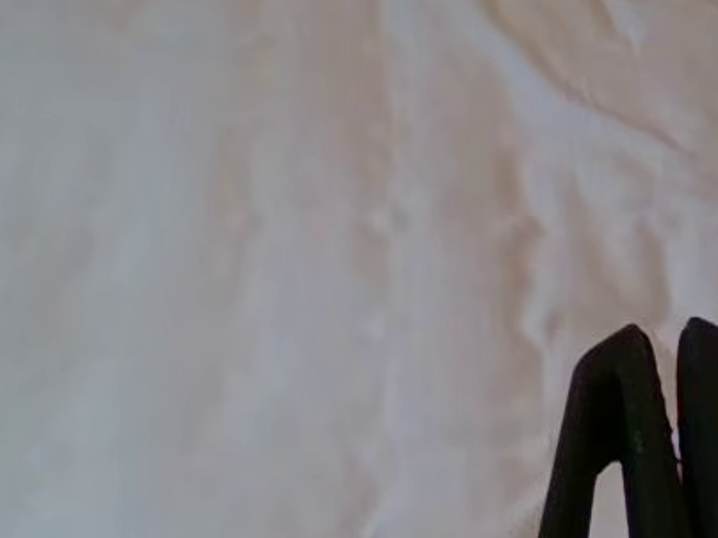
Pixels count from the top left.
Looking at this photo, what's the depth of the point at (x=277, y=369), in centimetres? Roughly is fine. 46 centimetres
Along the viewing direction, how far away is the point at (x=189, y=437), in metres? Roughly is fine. 0.44 metres
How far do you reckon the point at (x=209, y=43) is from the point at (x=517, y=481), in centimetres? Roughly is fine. 31 centimetres
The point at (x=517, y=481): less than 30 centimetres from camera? no
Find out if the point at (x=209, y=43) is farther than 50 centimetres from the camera yes
